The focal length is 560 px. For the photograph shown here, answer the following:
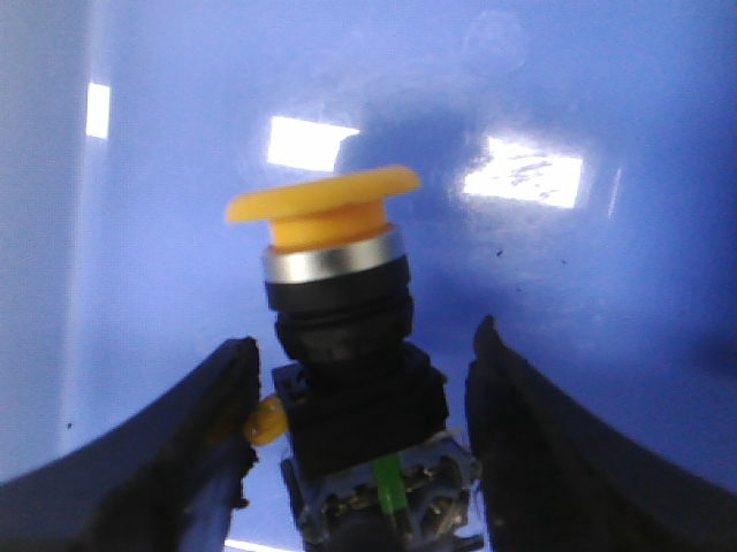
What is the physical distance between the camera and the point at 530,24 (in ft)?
0.483

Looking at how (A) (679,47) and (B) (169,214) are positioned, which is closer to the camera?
(A) (679,47)

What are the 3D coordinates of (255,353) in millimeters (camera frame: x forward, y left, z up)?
(119, 24, -22)

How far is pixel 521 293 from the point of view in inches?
6.16

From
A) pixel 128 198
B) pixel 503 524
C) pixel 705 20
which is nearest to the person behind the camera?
pixel 503 524

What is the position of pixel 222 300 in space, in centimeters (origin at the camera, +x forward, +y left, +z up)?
(16.6, 4.3, -1.5)

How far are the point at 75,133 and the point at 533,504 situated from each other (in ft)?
0.483

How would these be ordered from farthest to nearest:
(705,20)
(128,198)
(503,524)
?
1. (128,198)
2. (705,20)
3. (503,524)

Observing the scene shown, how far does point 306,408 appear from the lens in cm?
10.7

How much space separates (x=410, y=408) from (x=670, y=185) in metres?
0.093

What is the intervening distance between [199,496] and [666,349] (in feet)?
0.411

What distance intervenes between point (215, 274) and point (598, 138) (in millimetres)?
112

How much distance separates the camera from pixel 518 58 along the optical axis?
0.148 m

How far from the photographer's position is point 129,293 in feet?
0.554

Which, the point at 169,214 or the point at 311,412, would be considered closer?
the point at 311,412

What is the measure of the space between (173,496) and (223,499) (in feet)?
0.084

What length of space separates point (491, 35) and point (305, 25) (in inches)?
1.94

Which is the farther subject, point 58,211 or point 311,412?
point 58,211

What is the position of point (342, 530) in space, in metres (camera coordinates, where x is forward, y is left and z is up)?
(0.107, 0.005, -0.053)

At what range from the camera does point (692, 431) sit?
0.156 meters

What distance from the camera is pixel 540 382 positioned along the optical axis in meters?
0.099

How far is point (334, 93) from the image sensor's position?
15.5 centimetres

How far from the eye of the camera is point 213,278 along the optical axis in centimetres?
16.5
